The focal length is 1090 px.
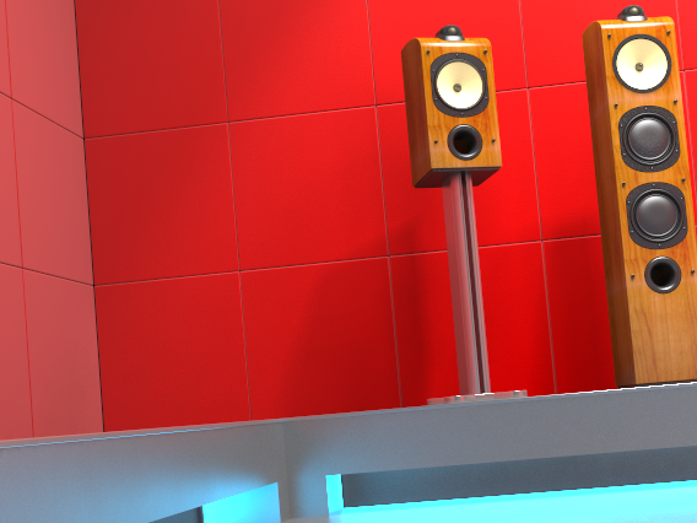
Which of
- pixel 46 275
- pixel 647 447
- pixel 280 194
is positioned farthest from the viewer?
pixel 280 194

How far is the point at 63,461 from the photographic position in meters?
1.51

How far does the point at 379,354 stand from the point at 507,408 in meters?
0.92

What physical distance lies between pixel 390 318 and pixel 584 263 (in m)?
0.65

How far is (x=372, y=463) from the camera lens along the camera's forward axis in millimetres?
2697

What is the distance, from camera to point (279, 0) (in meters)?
3.73

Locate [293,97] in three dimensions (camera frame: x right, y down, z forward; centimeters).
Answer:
(-18, -54, 368)

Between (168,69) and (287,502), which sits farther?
(168,69)

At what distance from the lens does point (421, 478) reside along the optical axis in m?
2.87

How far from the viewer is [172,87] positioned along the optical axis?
376 centimetres

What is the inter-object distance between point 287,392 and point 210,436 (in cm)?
141

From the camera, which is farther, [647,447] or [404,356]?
[404,356]

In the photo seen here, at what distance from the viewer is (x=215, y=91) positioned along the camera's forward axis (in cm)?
373

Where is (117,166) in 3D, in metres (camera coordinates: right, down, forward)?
(-0.77, -0.32, 3.76)

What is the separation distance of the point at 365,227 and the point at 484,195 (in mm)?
402

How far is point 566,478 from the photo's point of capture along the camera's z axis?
280 cm

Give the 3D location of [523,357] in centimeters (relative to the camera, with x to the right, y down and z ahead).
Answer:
(56, 31, 344)

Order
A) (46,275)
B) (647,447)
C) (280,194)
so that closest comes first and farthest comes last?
(647,447) → (46,275) → (280,194)

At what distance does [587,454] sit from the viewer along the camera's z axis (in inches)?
110

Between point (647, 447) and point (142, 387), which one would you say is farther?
point (142, 387)

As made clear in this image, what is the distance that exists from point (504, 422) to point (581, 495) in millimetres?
259

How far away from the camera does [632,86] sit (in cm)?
293

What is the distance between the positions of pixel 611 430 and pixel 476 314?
1.81ft
